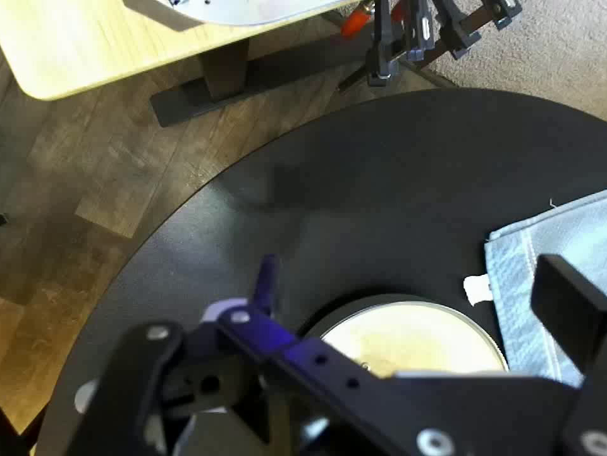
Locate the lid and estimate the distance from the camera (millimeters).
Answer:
(421, 335), 555 millimeters

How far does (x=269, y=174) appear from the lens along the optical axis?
0.520 meters

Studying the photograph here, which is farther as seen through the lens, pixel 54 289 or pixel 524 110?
pixel 54 289

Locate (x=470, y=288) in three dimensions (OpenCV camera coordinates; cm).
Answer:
(20.6, 7.5, 56.4)

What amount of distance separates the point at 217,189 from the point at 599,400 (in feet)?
1.518

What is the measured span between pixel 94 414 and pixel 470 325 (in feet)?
1.548

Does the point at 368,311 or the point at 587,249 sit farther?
the point at 587,249

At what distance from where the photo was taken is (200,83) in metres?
1.253

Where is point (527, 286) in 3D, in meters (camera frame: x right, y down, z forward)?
(0.279, 0.073, 0.567)

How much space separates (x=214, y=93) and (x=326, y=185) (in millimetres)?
765

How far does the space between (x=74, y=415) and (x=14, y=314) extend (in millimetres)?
976

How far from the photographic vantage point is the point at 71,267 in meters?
1.324

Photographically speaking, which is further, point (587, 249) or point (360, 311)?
point (587, 249)

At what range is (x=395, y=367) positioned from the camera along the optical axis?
554 millimetres

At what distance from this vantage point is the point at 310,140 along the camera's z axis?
0.524 m

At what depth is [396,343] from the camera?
1.808ft

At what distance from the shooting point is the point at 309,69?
127.4 cm

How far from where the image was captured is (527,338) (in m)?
0.573
